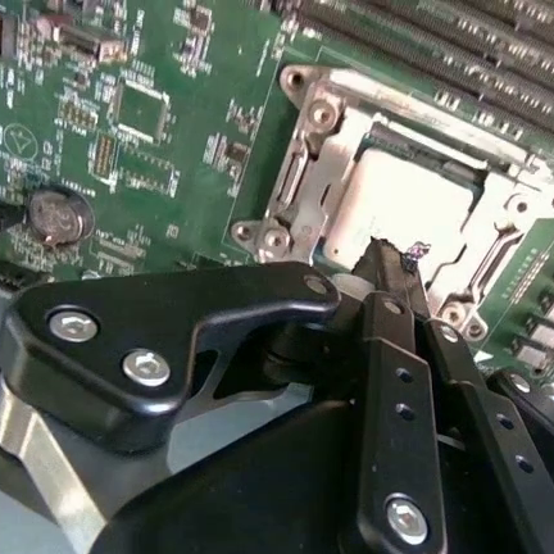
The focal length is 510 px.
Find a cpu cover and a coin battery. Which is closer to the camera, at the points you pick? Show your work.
Cpu cover: pixel (303, 154), depth ≈ 16.3 cm
Coin battery: pixel (53, 214), depth ≈ 18.4 cm
Compare the depths: 16.3 < 18.4
Answer: cpu cover
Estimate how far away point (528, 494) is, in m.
0.077
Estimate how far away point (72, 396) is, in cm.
6.8
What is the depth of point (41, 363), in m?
0.067
